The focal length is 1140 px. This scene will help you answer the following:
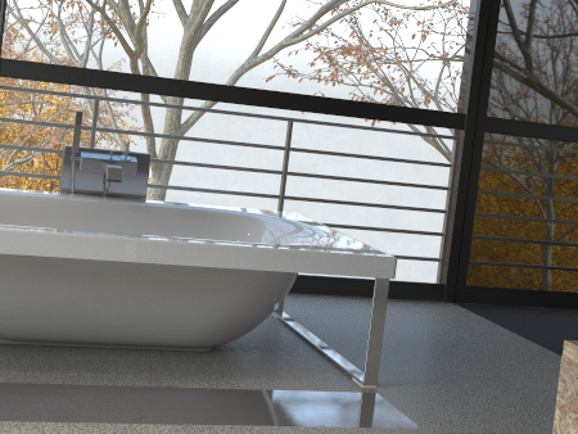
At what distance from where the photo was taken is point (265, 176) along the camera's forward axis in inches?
306

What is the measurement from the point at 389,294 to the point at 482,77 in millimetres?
1332

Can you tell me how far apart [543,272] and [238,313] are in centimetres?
179

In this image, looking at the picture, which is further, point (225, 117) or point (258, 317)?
point (225, 117)

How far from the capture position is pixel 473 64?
20.8 feet

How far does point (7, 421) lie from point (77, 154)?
202 cm

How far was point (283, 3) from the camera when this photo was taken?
19236 mm

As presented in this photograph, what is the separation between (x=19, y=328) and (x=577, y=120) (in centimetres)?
272

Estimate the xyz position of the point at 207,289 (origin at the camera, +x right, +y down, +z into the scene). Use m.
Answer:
(-0.31, 0.27, 4.38)

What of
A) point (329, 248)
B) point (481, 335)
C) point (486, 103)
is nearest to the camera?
point (329, 248)

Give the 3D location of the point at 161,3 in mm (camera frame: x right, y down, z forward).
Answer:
(-838, -1406, 7464)

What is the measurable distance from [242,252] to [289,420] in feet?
2.15

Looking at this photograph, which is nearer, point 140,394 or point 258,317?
point 140,394

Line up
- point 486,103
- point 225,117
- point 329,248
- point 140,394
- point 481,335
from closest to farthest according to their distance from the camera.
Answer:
point 140,394
point 329,248
point 481,335
point 486,103
point 225,117

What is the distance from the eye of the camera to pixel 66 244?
397 centimetres

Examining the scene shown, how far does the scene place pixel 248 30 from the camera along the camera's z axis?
305 inches

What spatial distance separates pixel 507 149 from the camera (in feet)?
19.7

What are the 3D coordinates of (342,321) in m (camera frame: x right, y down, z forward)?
(0.26, 0.51, 5.61)

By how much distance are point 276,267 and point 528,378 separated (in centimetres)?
133

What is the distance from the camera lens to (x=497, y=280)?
19.7 feet

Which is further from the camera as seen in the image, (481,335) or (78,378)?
(481,335)

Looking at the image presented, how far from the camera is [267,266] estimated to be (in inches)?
165

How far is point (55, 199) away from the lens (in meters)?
5.09
